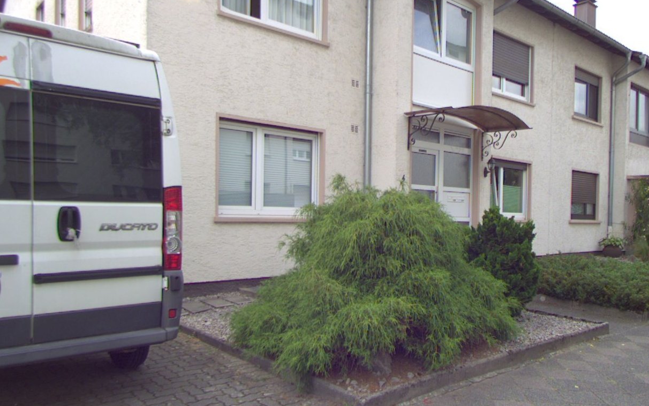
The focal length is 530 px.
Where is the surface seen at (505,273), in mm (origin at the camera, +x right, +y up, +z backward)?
(2118, -794, -6120)

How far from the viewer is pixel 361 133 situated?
9.17m

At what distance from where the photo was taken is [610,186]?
1571cm

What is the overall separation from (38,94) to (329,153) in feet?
18.4

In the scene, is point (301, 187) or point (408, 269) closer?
point (408, 269)

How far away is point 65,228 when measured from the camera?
3.56 meters

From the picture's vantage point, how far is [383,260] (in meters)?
4.44

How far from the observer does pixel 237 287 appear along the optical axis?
7.63 meters

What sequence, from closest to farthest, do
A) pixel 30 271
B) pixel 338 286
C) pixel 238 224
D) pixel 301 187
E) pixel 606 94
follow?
pixel 30 271 → pixel 338 286 → pixel 238 224 → pixel 301 187 → pixel 606 94

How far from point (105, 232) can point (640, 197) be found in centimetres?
1585

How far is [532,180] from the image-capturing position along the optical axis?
12902mm

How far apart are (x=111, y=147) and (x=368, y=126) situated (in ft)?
19.4

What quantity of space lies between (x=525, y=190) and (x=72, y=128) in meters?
11.5

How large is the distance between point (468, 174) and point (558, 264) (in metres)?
2.66

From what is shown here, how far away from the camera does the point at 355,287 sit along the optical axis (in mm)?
4371

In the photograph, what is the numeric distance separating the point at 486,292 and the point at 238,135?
14.5 ft

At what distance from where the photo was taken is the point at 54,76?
354 centimetres

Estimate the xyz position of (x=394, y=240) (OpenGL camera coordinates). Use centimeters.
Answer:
(60, -31, -454)

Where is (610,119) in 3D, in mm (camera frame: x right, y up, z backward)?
(8557, 2389, -15661)

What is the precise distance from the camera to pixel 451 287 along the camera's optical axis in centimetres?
458

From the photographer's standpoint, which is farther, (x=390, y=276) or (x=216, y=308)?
(x=216, y=308)

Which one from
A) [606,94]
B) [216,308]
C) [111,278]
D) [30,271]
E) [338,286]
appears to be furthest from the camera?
[606,94]
